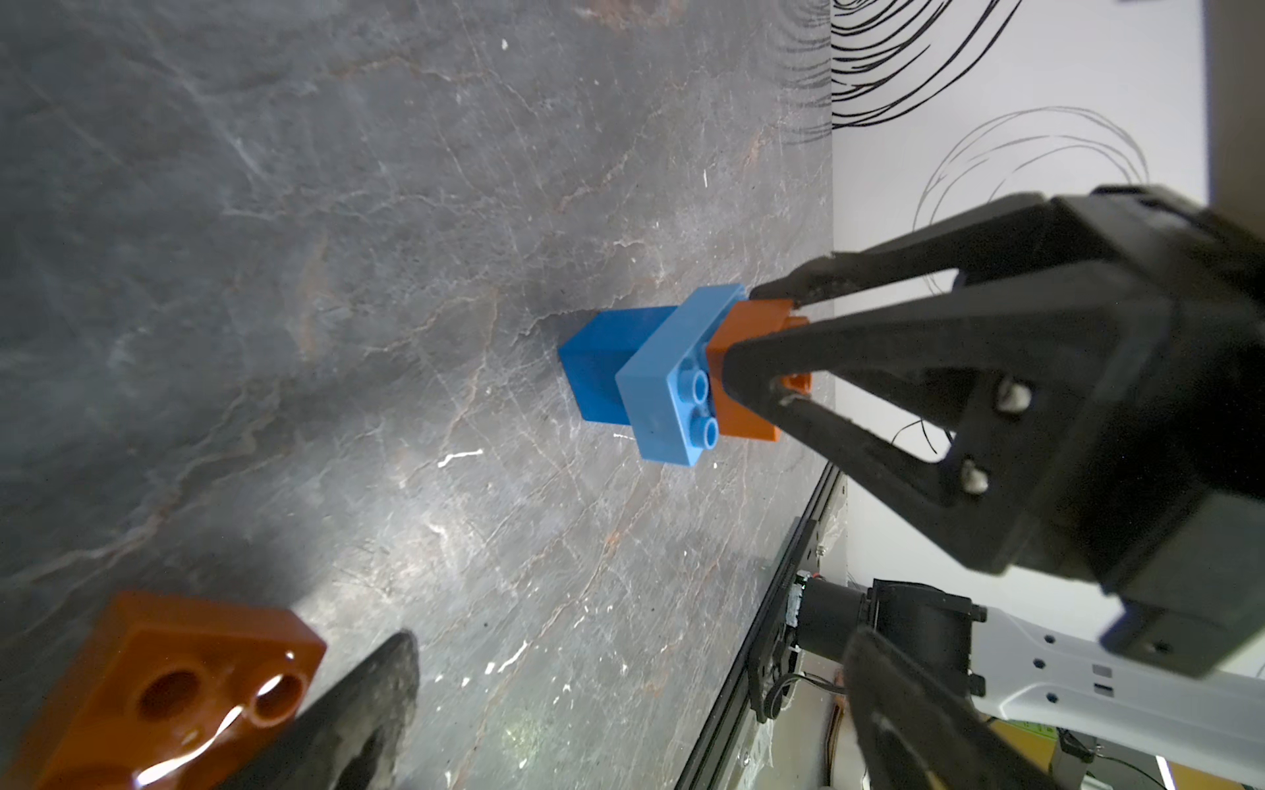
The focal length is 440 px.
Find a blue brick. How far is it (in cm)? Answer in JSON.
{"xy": [661, 382], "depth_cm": 12.7}
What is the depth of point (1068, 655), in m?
0.299
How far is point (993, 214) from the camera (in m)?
0.118
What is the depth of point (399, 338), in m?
0.120
